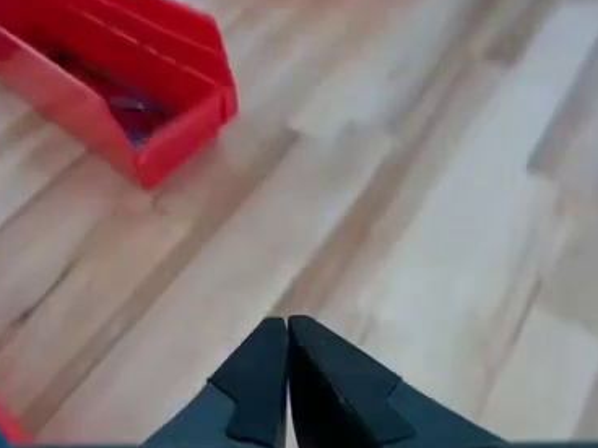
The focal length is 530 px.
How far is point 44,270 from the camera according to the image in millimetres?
359

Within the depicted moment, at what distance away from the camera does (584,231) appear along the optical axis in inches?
14.69

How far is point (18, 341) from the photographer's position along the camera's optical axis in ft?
1.066

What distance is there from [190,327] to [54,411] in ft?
0.316

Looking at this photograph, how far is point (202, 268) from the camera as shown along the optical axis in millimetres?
358

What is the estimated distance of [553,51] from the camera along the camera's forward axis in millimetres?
495

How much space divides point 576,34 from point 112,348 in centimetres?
48.0

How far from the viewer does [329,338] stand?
9.1 centimetres

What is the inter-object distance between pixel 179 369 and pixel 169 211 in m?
0.127

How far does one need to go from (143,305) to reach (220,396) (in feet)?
0.955

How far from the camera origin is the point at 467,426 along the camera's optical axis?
64mm

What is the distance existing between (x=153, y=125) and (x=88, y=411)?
242 millimetres

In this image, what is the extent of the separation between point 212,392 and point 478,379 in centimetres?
27.5

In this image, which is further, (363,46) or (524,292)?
(363,46)

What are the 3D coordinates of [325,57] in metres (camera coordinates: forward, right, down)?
(0.500, 0.023, -0.153)

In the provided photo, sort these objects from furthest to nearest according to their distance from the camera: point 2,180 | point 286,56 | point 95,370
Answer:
point 286,56 > point 2,180 > point 95,370

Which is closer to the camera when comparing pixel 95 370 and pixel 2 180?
pixel 95 370

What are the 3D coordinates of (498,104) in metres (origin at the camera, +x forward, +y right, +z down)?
(0.453, 0.161, -0.097)

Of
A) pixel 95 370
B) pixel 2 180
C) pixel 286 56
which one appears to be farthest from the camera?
pixel 286 56

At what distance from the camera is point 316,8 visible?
0.551 metres

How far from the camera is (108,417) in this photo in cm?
29.5

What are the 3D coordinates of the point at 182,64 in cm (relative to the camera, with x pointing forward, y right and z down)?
(40.9, -9.1, -12.4)

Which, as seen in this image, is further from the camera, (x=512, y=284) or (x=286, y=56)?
(x=286, y=56)
